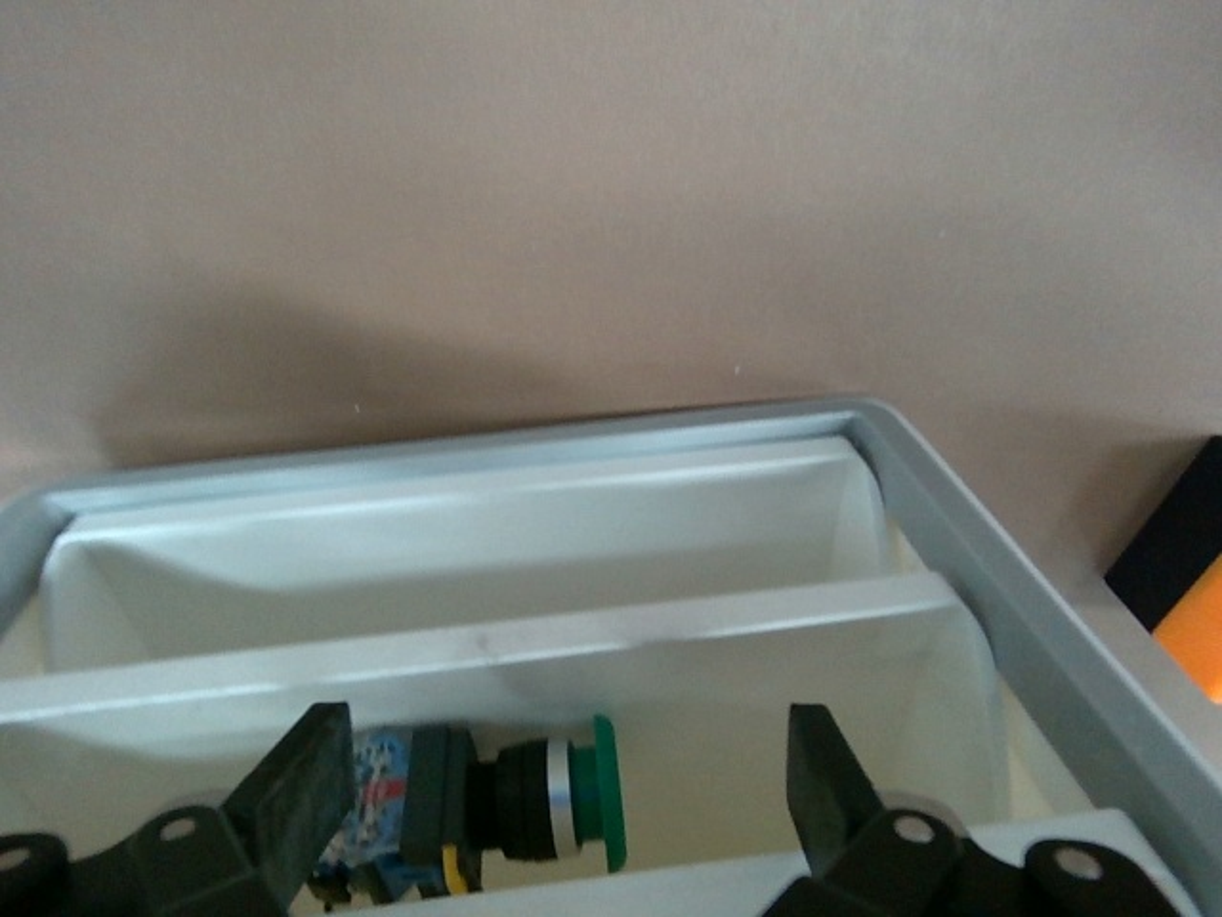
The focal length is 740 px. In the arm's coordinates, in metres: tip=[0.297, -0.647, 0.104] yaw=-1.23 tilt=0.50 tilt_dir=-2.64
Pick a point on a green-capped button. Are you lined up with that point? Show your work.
Green-capped button: at (554, 803)
Where the gripper would land: (567, 674)
Error right in the picture ≈ -0.005 m
Error up in the picture ≈ -0.024 m
Picture right, in the arm's axes = (cos(yaw), sin(yaw)) = (cos(-1.23), sin(-1.23)) = (0.334, -0.942)
Picture up, in the arm's axes = (-sin(yaw), cos(yaw)) = (0.942, 0.334)
Move = error right × picture right + error up × picture up = -0.005 × (0.334, -0.942) + (-0.024) × (0.942, 0.334) = (-0.024, -0.003) m
New position = tip + move = (0.297, -0.647) + (-0.024, -0.003) = (0.273, -0.650) m
Distance to move = √((-0.024)² + (-0.003)²) = 0.024 m
Lined up (within 0.02 m)? 0.024 ≥ 0.02, so no
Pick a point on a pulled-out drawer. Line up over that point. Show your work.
Pulled-out drawer: at (478, 459)
Where the gripper would land: (567, 674)
Error right in the picture ≈ -0.025 m
Error up in the picture ≈ 0.016 m
Picture right, in the arm's axes = (cos(yaw), sin(yaw)) = (cos(-1.23), sin(-1.23)) = (0.334, -0.942)
Picture up, in the arm's axes = (-sin(yaw), cos(yaw)) = (0.942, 0.334)
Move = error right × picture right + error up × picture up = -0.025 × (0.334, -0.942) + 0.016 × (0.942, 0.334) = (0.007, 0.029) m
New position = tip + move = (0.297, -0.647) + (0.007, 0.029) = (0.304, -0.618) m
Distance to move = √(0.007² + 0.029²) = 0.030 m
Lined up already (within 0.02 m)? 0.030 ≥ 0.02, so no
